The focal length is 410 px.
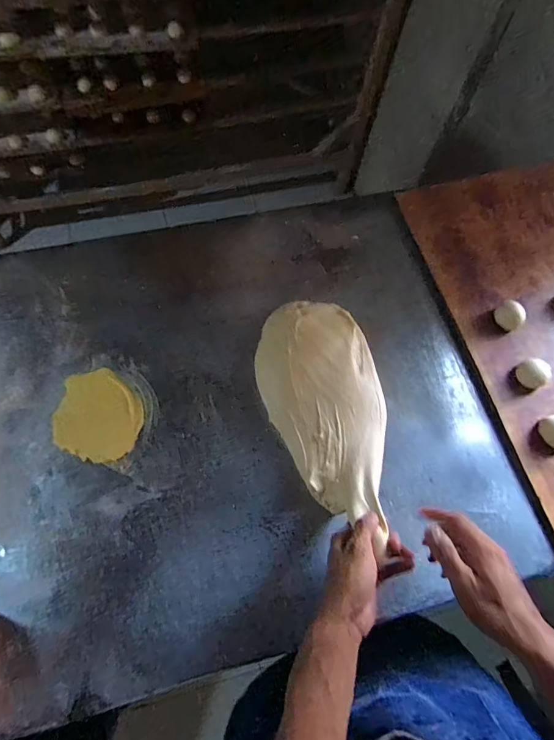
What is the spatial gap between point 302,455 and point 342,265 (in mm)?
319

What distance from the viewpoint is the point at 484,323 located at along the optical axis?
633 mm

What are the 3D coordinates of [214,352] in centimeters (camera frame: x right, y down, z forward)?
(-9.1, -2.4, 59.5)

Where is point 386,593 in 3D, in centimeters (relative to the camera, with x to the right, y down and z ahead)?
(13.8, 28.1, 51.3)

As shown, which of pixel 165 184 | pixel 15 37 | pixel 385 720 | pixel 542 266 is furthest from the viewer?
pixel 165 184

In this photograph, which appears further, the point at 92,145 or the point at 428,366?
the point at 92,145

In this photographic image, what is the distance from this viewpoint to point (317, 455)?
0.531 meters

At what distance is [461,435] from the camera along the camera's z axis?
58.8cm

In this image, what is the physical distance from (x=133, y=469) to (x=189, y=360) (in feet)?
0.545

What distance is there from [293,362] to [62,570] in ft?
1.253

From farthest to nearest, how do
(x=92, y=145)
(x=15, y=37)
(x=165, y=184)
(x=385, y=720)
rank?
(x=165, y=184) > (x=92, y=145) > (x=15, y=37) > (x=385, y=720)

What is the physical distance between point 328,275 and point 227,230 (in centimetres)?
18.6

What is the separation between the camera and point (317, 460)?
0.528m

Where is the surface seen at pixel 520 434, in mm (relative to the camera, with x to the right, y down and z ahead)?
(340, 91, 584)

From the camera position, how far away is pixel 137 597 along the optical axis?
0.480 metres

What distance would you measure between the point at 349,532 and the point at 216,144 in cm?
142.6

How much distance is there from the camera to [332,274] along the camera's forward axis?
673 mm

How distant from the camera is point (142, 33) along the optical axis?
1209 mm

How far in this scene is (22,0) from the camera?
109.7 centimetres

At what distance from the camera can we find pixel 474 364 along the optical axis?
0.619 metres

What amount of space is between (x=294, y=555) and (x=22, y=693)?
0.338m

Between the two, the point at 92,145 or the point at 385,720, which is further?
the point at 92,145
